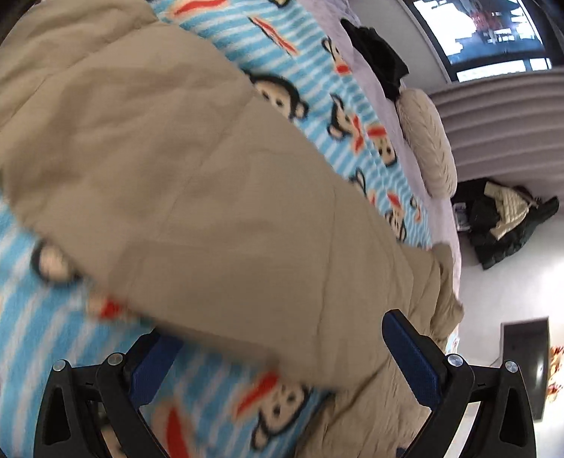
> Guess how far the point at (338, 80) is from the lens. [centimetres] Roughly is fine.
Somewhere near 23 cm.
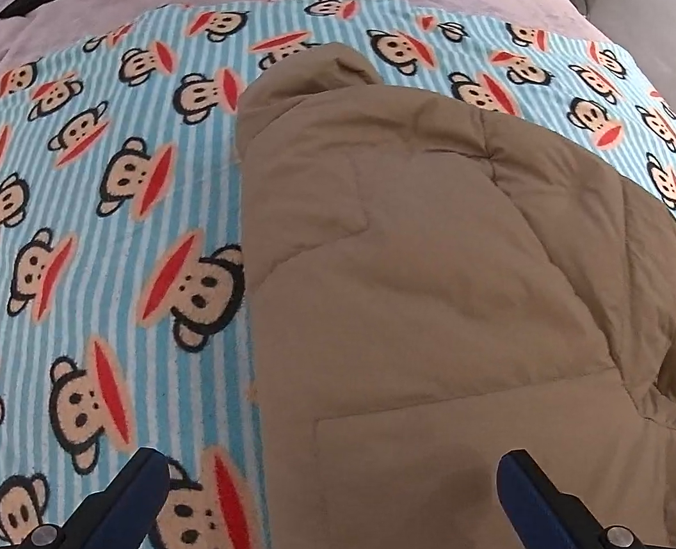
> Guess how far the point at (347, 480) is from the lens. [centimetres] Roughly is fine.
Somewhere near 12 cm.
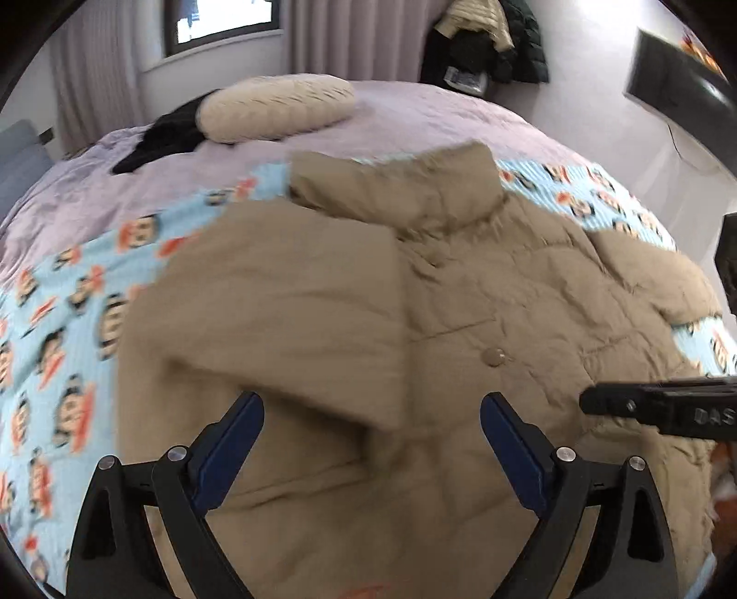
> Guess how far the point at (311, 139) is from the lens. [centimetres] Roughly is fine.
Somewhere near 44 cm.
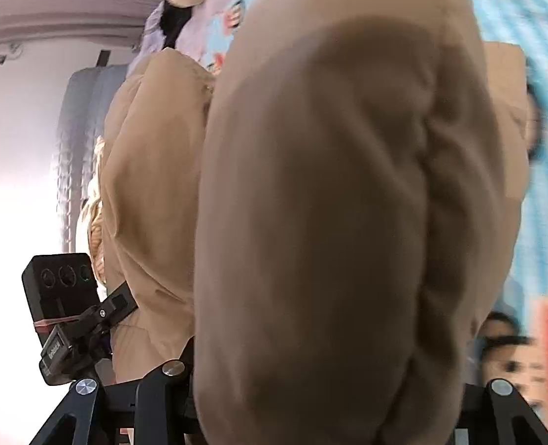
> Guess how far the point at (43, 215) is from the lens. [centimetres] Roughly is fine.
Somewhere near 143 cm.
